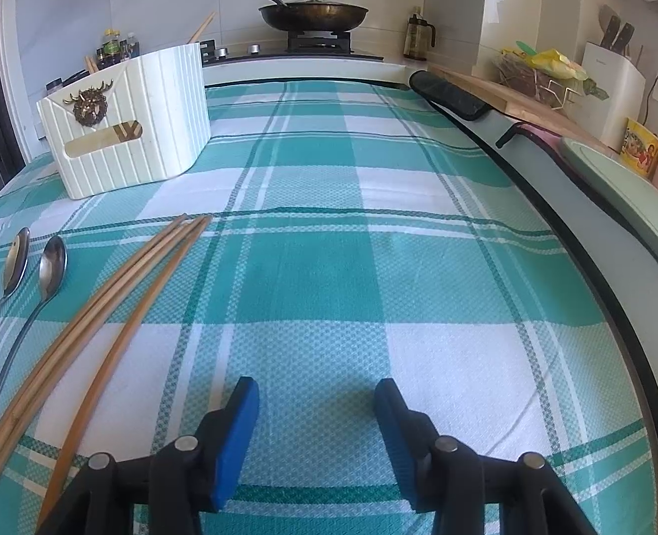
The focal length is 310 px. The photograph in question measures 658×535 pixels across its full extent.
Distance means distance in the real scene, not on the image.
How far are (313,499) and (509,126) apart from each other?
1.210ft

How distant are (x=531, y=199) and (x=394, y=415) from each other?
0.28m

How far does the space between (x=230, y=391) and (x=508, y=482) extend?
0.11m

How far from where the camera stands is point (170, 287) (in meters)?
0.16

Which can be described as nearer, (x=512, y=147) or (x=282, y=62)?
(x=512, y=147)

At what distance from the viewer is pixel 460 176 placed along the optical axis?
0.900 ft

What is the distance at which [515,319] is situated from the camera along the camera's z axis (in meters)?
0.15

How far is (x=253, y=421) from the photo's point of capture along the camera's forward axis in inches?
3.96

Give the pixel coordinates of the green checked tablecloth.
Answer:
(344,283)

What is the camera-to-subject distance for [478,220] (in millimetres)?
218

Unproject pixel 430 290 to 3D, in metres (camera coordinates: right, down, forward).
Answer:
(0.056, 0.012, 0.163)

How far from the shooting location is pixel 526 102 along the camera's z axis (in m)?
0.34

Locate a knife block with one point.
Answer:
(611, 84)

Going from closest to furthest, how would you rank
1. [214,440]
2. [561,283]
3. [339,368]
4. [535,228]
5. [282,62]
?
[214,440], [339,368], [561,283], [535,228], [282,62]

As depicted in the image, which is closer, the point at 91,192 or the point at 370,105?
the point at 91,192

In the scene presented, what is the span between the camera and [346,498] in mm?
88

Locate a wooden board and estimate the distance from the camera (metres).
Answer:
(513, 101), 0.287 metres

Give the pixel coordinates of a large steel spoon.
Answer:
[16, 262]

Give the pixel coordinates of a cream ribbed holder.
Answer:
(132, 114)

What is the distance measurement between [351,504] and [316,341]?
7.3 centimetres

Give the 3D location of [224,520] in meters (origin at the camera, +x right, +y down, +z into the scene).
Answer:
(-0.037, 0.090, 0.077)

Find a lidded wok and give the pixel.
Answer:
(315,12)

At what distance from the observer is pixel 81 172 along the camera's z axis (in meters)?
0.22
